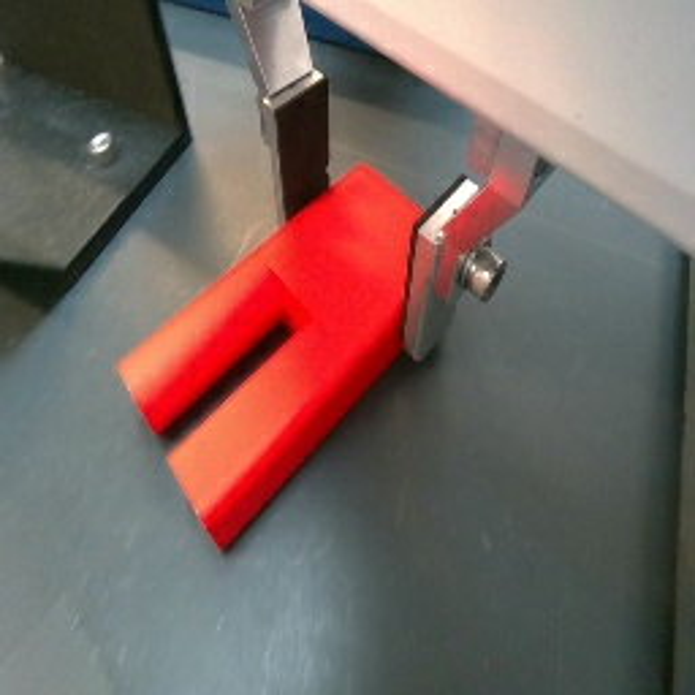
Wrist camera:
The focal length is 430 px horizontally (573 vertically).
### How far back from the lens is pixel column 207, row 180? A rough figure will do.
About 187 mm from the camera.

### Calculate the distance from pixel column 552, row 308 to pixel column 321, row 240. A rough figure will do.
Roughly 85 mm.

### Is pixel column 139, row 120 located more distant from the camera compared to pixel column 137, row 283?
Yep

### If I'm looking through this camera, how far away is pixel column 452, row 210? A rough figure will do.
Around 115 mm.

